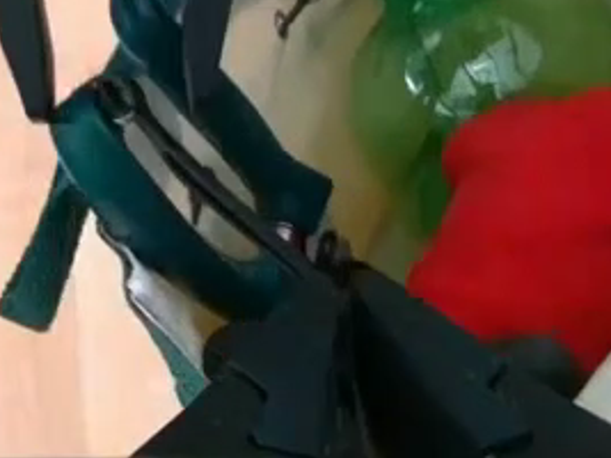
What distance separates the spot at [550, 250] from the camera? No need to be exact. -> The spot at [550, 250] sits about 16 centimetres away.
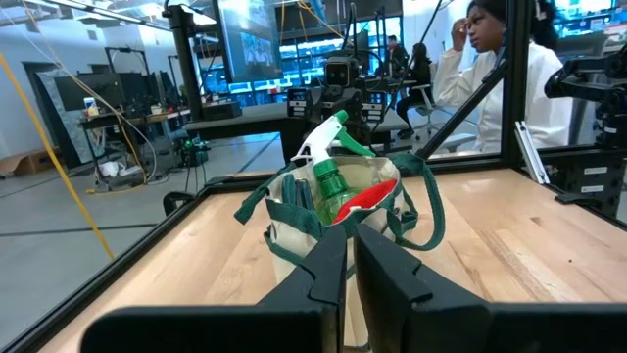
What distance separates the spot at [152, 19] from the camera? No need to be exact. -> The spot at [152, 19] sits about 476 centimetres away.
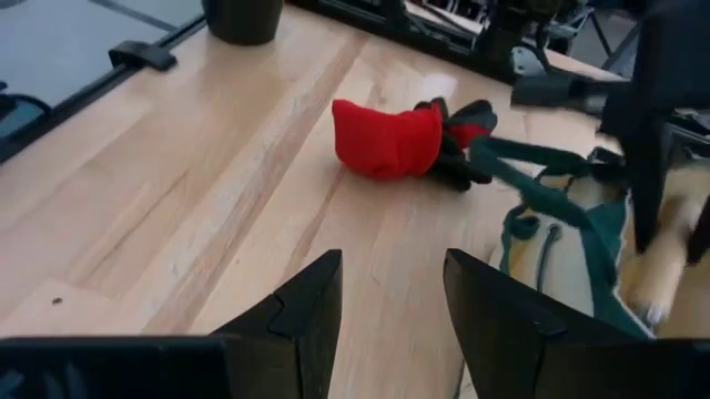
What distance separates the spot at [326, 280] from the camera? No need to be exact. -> The spot at [326, 280] sits about 8 centimetres away.
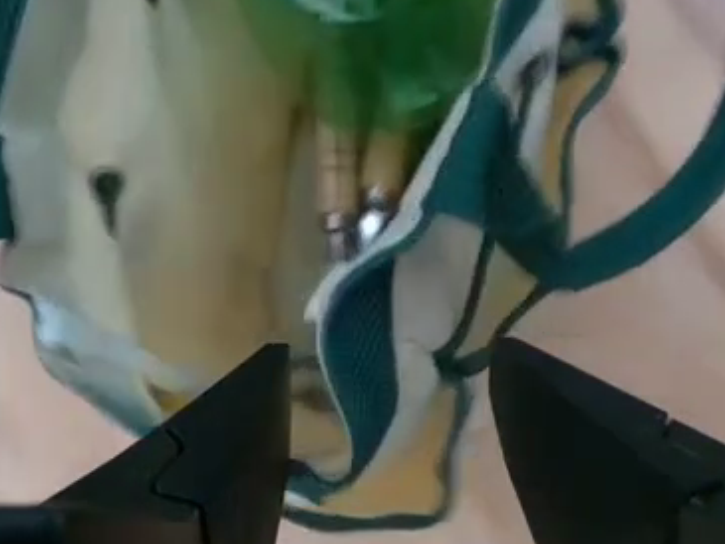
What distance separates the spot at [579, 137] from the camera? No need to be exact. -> The spot at [579, 137] sits about 26 centimetres away.
